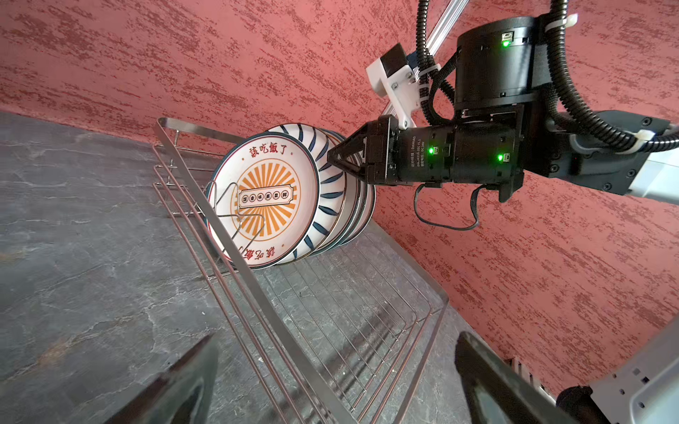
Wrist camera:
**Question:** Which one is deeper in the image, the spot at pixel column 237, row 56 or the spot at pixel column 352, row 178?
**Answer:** The spot at pixel column 237, row 56.

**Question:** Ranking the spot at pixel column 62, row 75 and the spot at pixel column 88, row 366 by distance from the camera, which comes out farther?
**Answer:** The spot at pixel column 62, row 75.

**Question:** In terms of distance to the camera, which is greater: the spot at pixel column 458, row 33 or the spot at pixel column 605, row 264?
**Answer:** The spot at pixel column 458, row 33.

